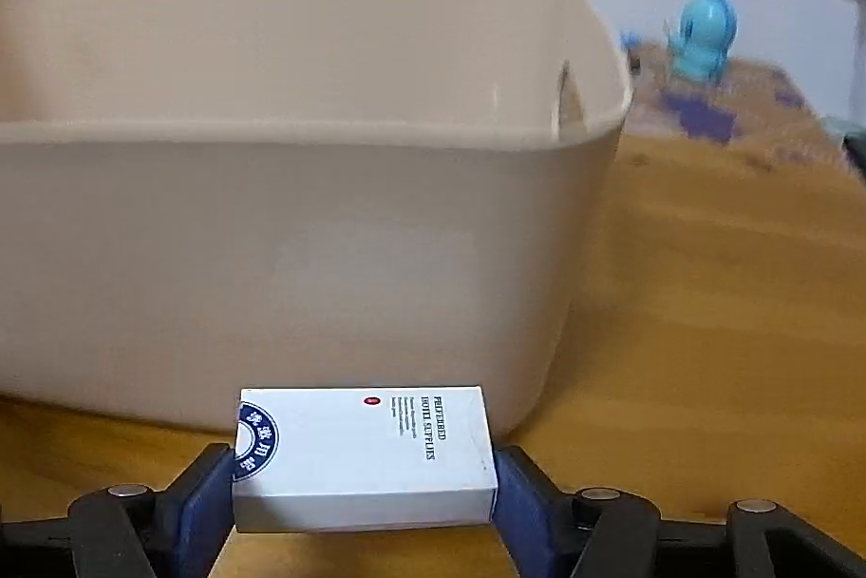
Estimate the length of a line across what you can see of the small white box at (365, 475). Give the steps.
Actual span ≈ 2.9 cm
Edge pixels: (364, 389), (366, 531)
Span in the image = √((366 − 364)² + (531 − 389)²) = 142 px
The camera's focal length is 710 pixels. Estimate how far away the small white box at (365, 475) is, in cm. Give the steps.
Depth = focal length × actual span / span in the image = 710 × 2.9 / 142 = 14.5 cm
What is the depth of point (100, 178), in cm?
15.1
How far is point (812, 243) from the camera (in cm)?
32.4
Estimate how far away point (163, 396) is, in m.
0.208
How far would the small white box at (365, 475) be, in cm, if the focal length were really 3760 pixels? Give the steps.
Depth = focal length × actual span / span in the image = 3760 × 2.9 / 142 = 76.8 cm
